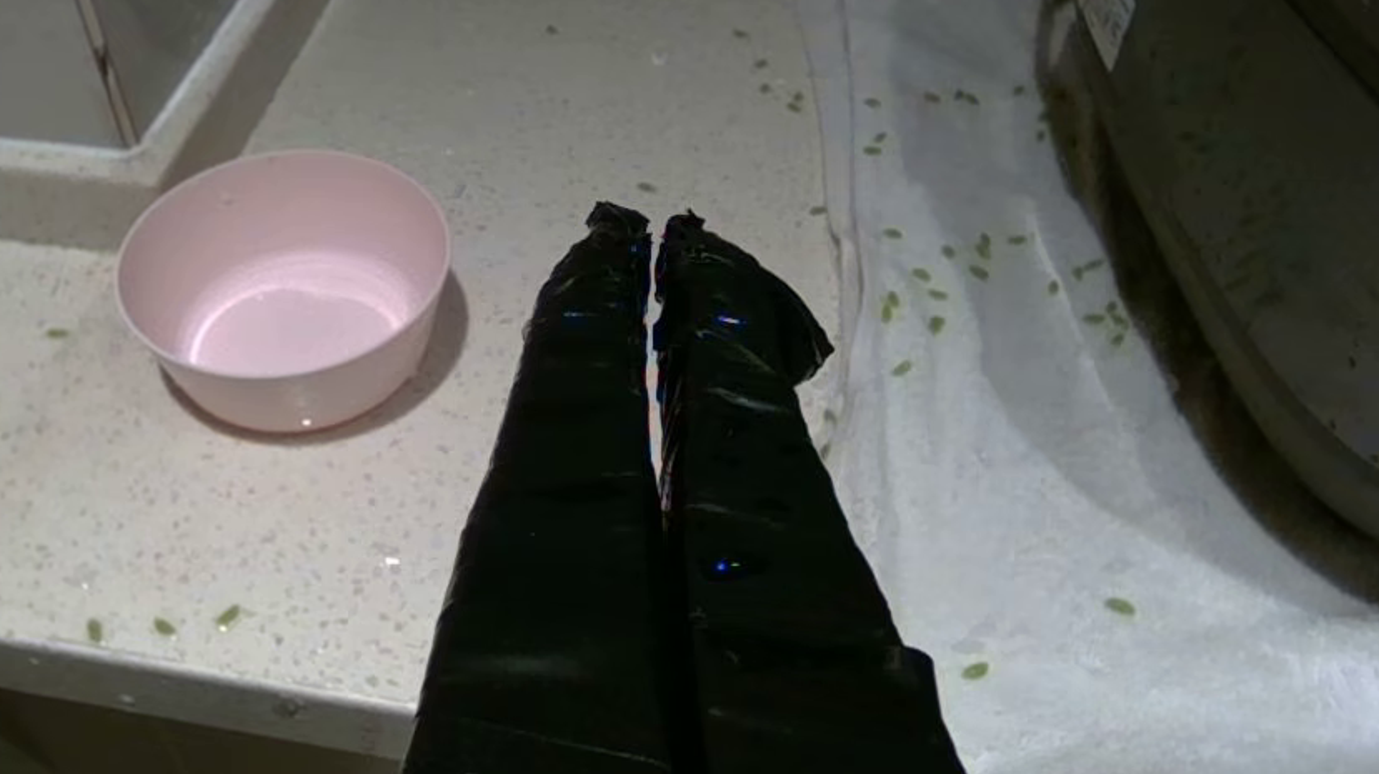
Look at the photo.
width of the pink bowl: 4.5 inches
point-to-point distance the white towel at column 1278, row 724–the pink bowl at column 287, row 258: 14.6 inches
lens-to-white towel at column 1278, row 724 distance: 12.5 inches
